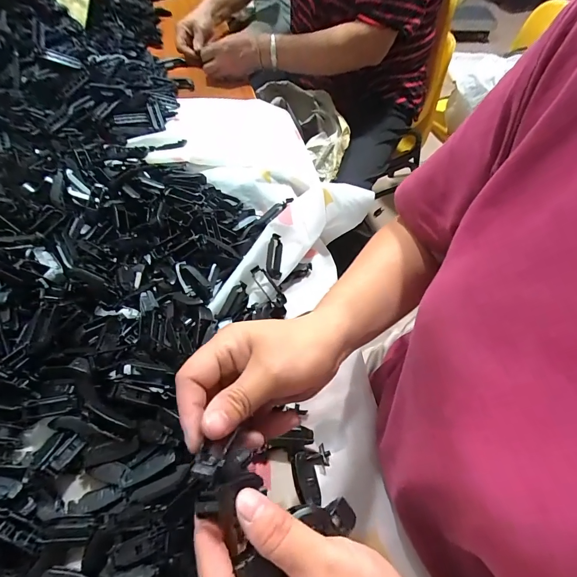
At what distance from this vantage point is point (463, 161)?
268mm

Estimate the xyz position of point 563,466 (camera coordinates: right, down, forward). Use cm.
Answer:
(11.6, 7.5, 14.7)

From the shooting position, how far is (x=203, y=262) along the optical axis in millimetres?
443

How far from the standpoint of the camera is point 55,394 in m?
0.33

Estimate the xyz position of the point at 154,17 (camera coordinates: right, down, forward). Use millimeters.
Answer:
(-362, -733, 940)

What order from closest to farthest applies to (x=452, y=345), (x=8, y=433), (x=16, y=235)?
(x=452, y=345)
(x=8, y=433)
(x=16, y=235)

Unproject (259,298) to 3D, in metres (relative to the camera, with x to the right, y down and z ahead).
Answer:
(-0.035, 0.012, 0.417)

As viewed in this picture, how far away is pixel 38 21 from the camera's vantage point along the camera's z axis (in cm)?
62.0

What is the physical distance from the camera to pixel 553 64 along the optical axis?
190mm

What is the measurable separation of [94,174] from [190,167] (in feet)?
0.44

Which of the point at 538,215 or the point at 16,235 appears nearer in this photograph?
the point at 538,215

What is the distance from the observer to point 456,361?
0.679 feet

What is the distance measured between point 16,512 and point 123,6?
112.2 centimetres

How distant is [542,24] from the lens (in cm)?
102.1

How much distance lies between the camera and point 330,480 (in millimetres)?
320

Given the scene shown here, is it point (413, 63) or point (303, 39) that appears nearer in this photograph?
point (303, 39)

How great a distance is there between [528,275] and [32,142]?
28.34 inches

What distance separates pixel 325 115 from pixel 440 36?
0.32m

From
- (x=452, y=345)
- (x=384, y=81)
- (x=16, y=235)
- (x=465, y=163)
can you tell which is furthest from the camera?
(x=384, y=81)

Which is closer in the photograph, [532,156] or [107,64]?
[532,156]

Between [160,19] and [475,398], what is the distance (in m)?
1.19

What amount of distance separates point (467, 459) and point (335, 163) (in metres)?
0.63

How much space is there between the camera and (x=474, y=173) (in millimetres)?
257
